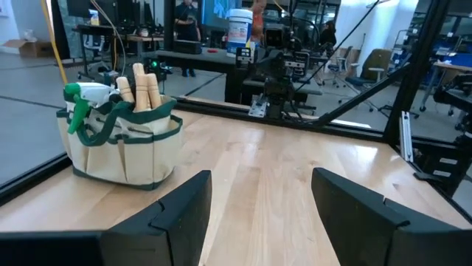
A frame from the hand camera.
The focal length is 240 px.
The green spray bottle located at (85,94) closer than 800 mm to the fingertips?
Yes.
